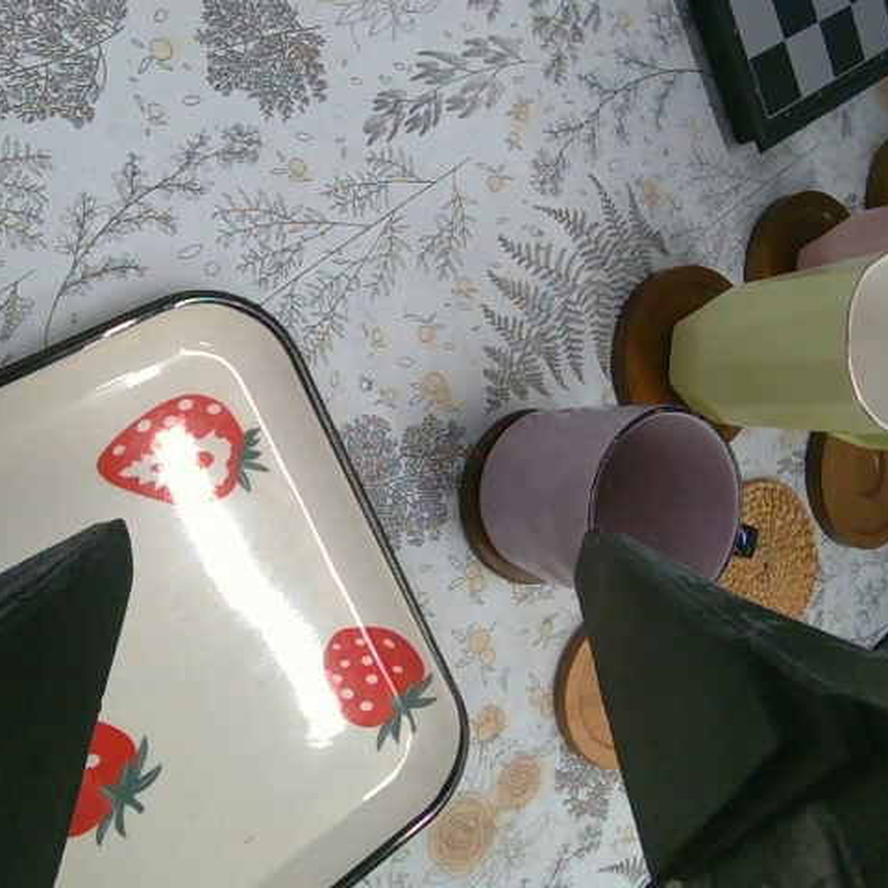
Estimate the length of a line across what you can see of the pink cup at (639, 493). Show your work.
True span: about 11.4 cm
Endpoints: (482, 501), (739, 488)
Span in the image = sqrt((739 - 482)^2 + (501 - 488)^2) = 257 px
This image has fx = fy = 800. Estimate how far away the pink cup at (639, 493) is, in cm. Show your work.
Distance = focal length * true span / span in the image = 800 * 11.4 / 257 = 35.5 cm
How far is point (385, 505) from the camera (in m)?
0.379
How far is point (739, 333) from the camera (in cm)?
39.3
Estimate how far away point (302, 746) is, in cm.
35.9
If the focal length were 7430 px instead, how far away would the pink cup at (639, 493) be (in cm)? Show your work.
Distance = focal length * true span / span in the image = 7430 * 11.4 / 257 = 329.6 cm
